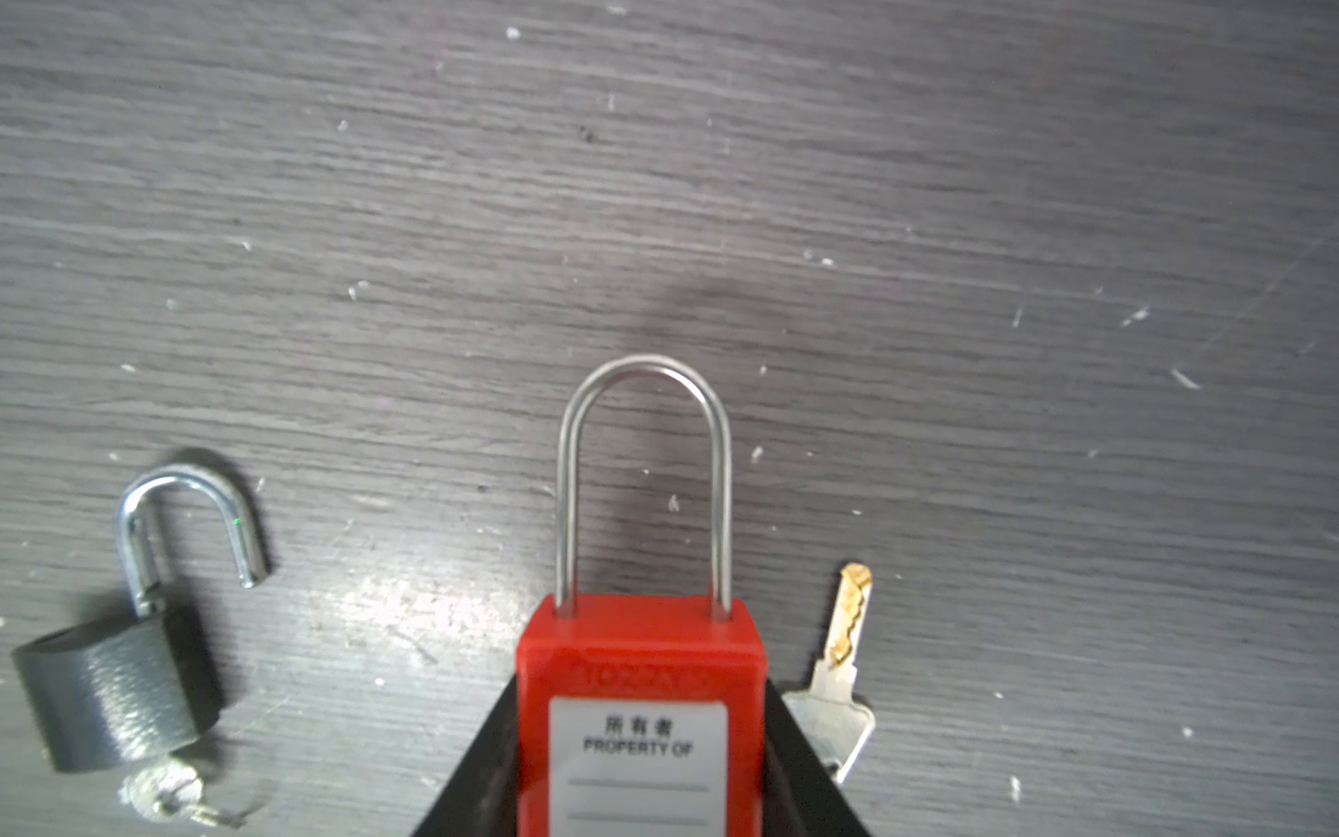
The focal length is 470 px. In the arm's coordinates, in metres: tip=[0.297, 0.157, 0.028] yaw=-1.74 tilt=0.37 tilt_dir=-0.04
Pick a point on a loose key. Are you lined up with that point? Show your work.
Loose key: pixel (841, 681)
Spot straight below the gripper: (634, 692)
Error right in the picture ~ 0.048 m
Error up in the picture ~ -0.009 m, after correcting for the viewing angle (in raw pixels, the point is above the landing spot)
Picture right, in the arm's axes = (cos(yaw), sin(yaw)) = (cos(-1.74), sin(-1.74)) = (-0.168, -0.986)
Picture up, in the arm's axes = (-sin(yaw), cos(yaw)) = (0.986, -0.168)
Move = error right * picture right + error up * picture up = 0.048 * (-0.168, -0.986) + (-0.009) * (0.986, -0.168) = (-0.017, -0.046) m
Target = tip + move = (0.297, 0.157) + (-0.017, -0.046) = (0.280, 0.111) m
Distance to move = sqrt((-0.017)**2 + (-0.046)**2) = 0.049 m
Lined up (within 0.02 m)? 0.049 >= 0.02, so no
